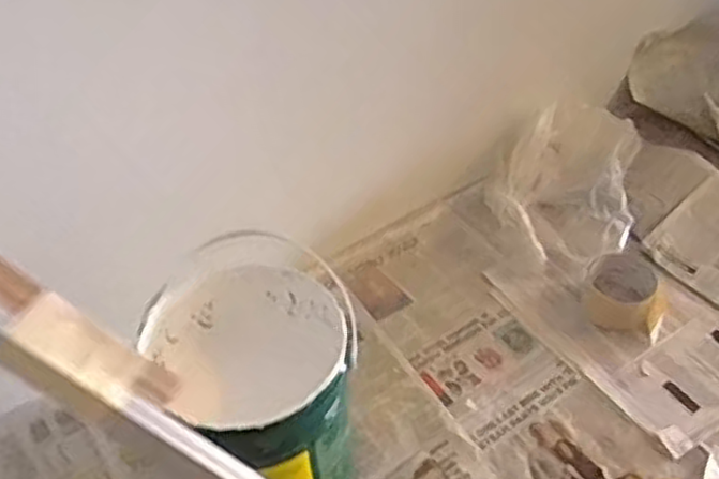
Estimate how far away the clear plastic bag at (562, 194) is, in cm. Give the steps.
Opposite edges: (573, 103), (573, 285)
Physical size ≈ 23.2 cm
Size in pixels = 285 - 103 = 182 px
Focal length ≈ 790 px
Distance = focal length × physical size / size in pixels = 790 × 23.2 / 182 = 100.7 cm
